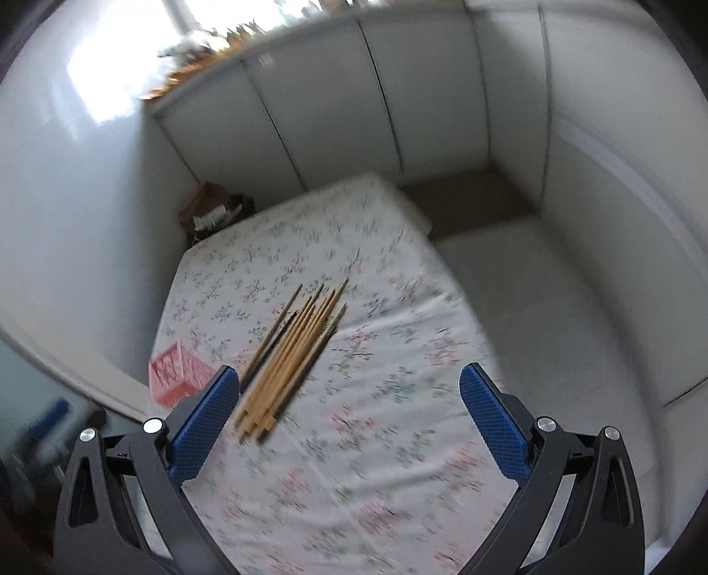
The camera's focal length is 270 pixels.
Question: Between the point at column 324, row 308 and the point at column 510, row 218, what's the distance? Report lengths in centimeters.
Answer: About 76.5 centimeters.

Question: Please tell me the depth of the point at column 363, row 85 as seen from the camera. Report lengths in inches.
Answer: That's 28.6 inches.

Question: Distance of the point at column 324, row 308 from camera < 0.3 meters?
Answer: no

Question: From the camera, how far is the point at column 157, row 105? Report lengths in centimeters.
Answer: Depth: 62.3 centimeters.

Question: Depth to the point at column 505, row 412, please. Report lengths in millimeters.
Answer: It's 75 millimeters away.

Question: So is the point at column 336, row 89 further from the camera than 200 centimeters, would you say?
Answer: no

